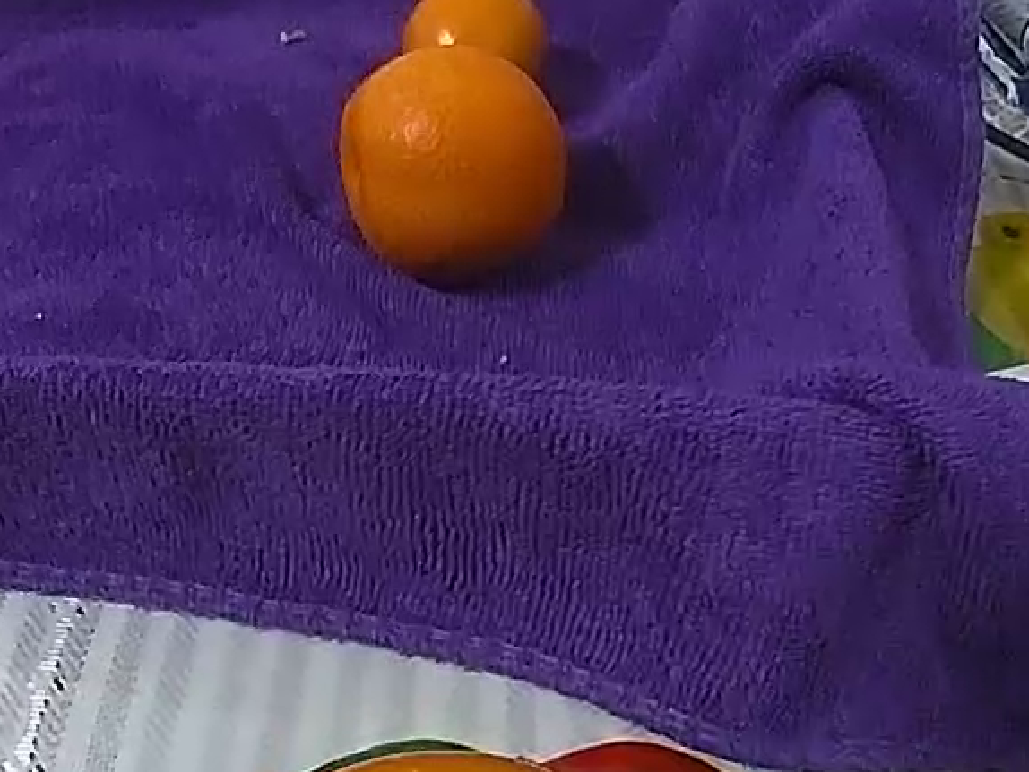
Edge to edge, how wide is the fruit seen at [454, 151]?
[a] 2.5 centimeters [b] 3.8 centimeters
[b] 3.8 centimeters
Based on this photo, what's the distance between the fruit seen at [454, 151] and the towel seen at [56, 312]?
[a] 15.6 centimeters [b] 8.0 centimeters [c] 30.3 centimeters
[b] 8.0 centimeters
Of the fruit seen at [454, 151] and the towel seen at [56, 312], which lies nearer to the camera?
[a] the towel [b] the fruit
[b] the fruit
